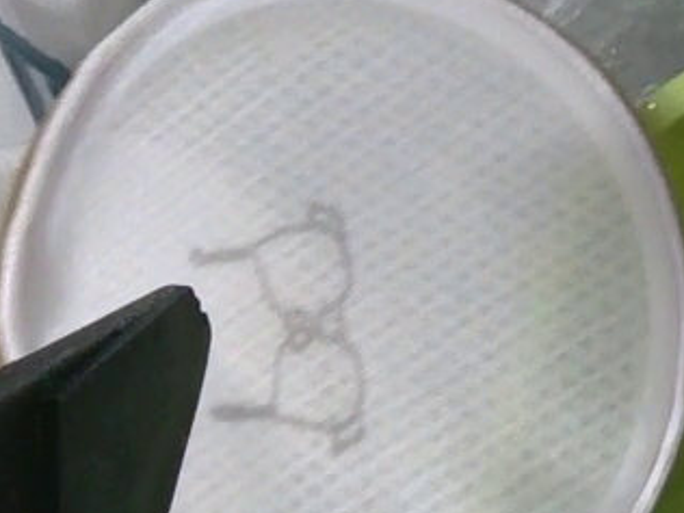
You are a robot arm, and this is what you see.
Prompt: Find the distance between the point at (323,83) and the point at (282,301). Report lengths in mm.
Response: It's about 51 mm.

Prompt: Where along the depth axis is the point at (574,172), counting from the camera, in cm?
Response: It's 18.8 cm away.

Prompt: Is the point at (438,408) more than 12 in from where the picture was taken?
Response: no

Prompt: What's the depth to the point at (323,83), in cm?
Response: The camera is 20.3 cm from the point at (323,83).

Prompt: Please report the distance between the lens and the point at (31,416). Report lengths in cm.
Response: It's about 10.3 cm away.

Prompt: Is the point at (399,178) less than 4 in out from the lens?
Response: no

